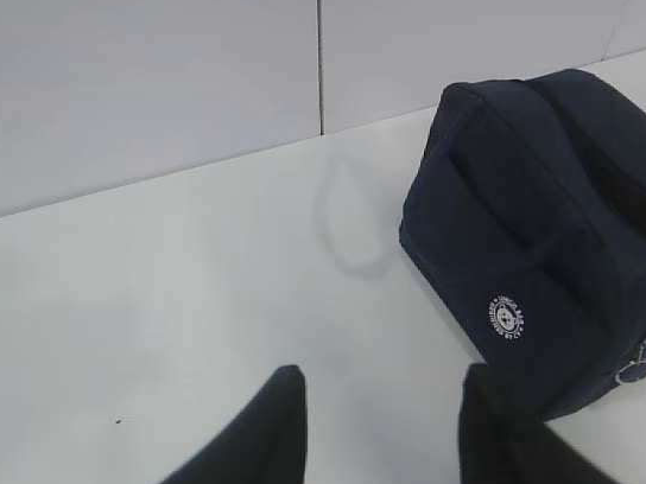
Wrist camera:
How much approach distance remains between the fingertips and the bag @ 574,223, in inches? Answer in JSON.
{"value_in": 9.2}
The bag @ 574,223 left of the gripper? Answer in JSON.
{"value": false}
